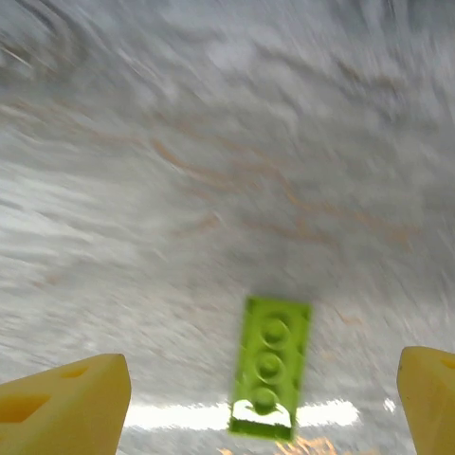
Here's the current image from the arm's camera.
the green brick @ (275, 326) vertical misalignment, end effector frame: Down: 1.7 inches.
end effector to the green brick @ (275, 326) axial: 2.7 inches.
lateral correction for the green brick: Right: 0.3 inches.
